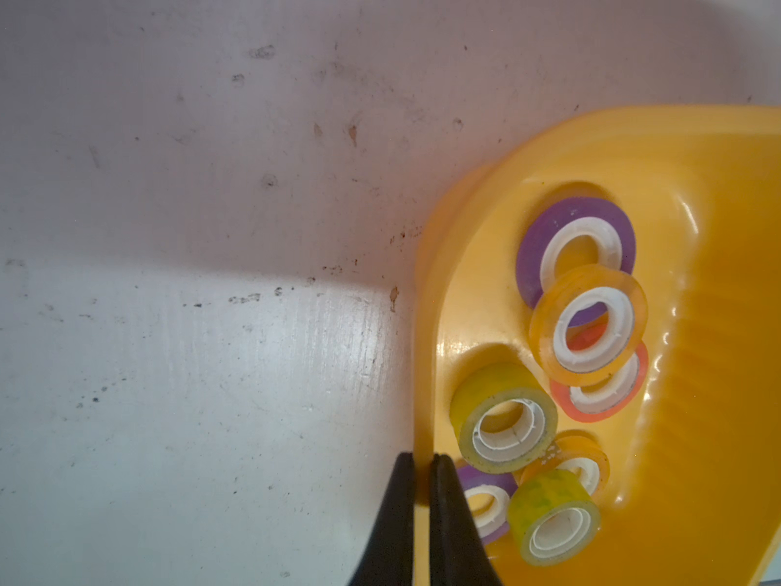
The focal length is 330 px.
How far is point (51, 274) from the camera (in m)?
0.12
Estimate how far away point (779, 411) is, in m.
0.14
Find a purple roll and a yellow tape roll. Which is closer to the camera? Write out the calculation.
Purple roll: pixel (580, 216), depth ≈ 13.8 cm
Yellow tape roll: pixel (495, 450), depth ≈ 16.2 cm
Compare the depths: 13.8 < 16.2
Closer to the camera: purple roll
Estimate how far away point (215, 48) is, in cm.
10.4
